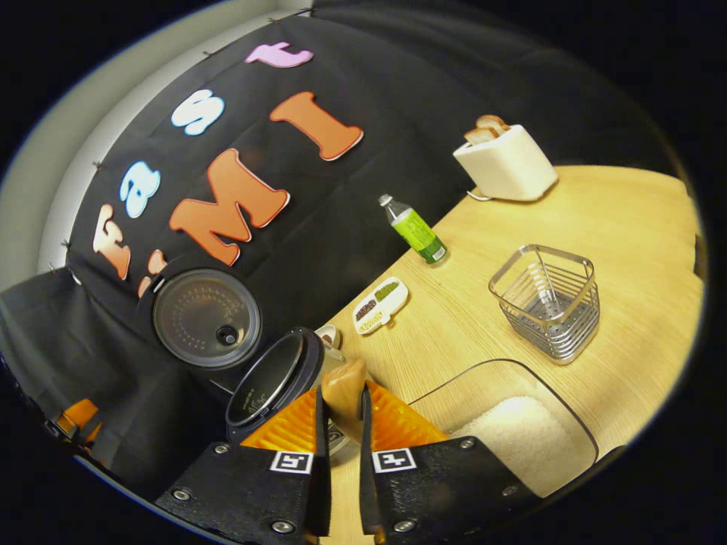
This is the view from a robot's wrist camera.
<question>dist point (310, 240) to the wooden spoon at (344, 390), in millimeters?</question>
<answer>665</answer>
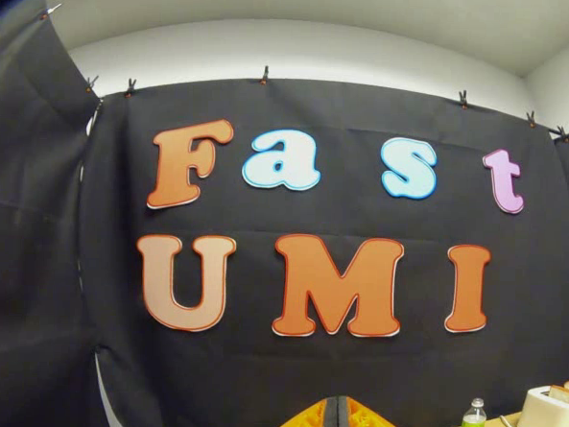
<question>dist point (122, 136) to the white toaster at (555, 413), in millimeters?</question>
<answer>1688</answer>
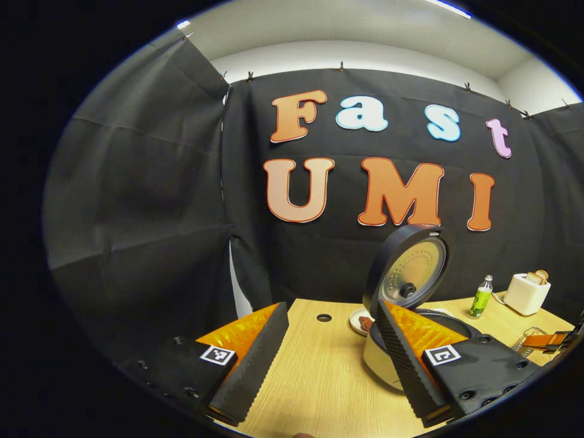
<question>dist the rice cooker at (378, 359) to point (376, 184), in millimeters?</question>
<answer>689</answer>
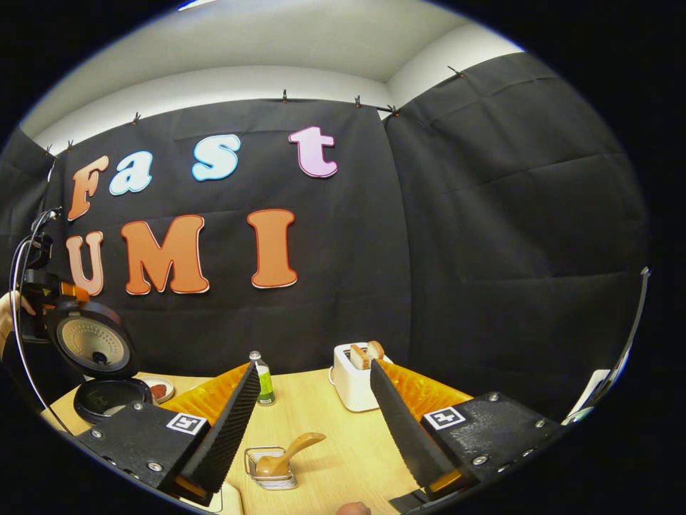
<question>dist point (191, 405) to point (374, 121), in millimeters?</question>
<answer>1289</answer>
